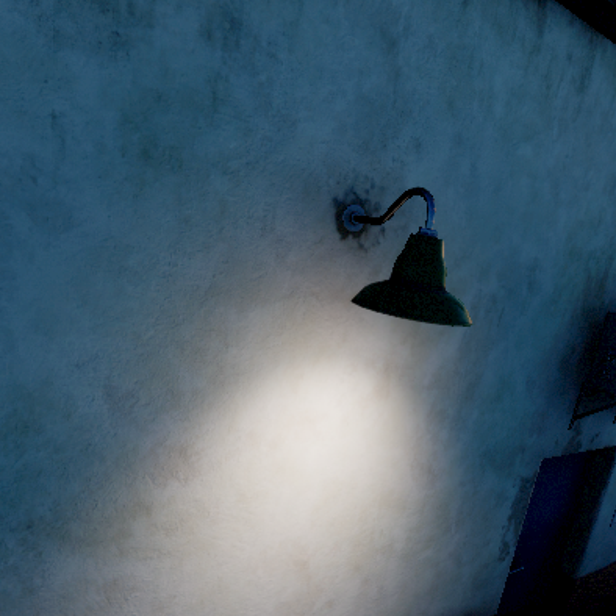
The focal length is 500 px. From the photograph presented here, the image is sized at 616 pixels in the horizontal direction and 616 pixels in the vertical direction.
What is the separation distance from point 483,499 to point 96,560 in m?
2.40

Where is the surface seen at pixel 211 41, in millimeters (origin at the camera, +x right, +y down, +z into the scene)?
(-307, -876, 1866)

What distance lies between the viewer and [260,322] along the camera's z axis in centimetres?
215

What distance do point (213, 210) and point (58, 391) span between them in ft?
2.78

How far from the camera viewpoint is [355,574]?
2.76 m

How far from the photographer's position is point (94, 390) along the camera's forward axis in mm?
1901

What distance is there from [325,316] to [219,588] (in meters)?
1.41

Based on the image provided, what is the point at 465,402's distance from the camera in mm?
2883

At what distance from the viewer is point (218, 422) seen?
84.8 inches

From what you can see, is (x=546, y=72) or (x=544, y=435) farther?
(x=544, y=435)

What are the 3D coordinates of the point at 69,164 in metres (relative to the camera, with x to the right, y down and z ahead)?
(-0.73, -0.43, 1.74)

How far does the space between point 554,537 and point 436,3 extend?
423 centimetres

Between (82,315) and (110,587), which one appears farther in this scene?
(110,587)

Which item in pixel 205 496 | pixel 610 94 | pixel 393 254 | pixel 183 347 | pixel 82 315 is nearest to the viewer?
pixel 82 315

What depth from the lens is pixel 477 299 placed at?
8.99 ft

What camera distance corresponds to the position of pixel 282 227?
83.2 inches

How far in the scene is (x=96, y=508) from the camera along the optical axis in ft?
6.51

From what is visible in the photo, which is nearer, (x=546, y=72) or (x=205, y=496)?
(x=205, y=496)

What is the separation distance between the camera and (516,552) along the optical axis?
12.8 feet

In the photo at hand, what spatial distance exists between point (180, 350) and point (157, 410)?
0.26 m

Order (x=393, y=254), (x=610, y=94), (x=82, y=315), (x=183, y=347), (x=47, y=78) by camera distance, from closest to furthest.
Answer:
1. (x=47, y=78)
2. (x=82, y=315)
3. (x=183, y=347)
4. (x=393, y=254)
5. (x=610, y=94)

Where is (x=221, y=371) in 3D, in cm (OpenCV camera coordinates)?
(-35, 27, 211)

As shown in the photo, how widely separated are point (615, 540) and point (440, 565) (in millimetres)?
2594
